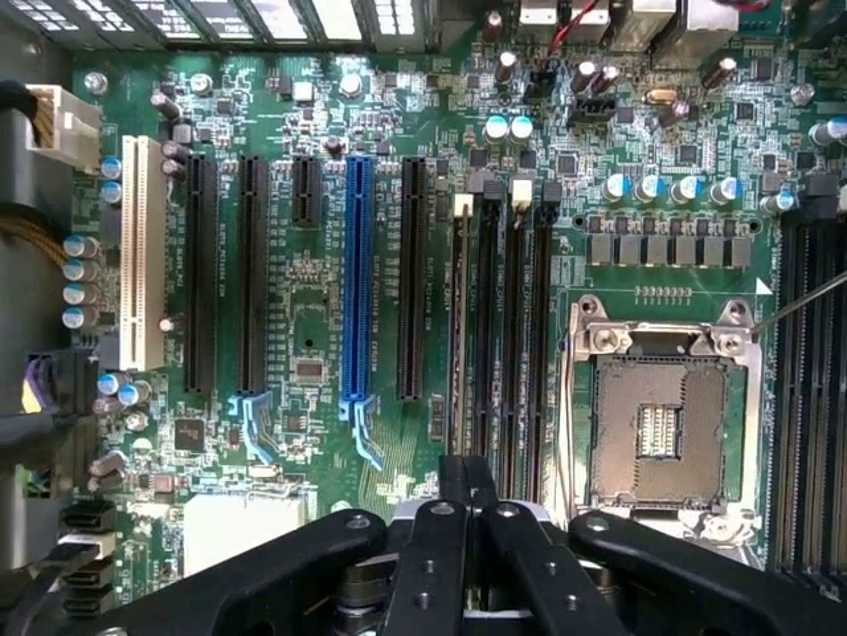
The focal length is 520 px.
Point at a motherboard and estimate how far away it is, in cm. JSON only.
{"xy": [365, 265], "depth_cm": 19.4}
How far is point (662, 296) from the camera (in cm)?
19.8
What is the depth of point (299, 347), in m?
0.204
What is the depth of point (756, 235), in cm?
19.7
